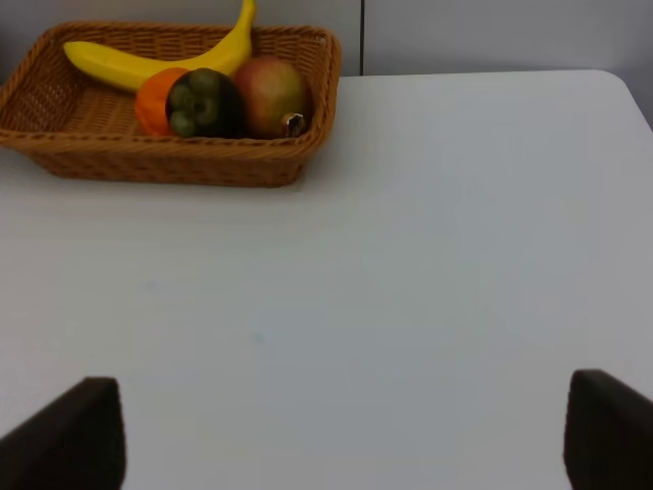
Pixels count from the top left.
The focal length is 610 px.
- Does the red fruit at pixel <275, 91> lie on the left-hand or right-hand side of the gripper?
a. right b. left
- b.
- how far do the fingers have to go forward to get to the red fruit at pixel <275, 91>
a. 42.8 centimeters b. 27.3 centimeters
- a.
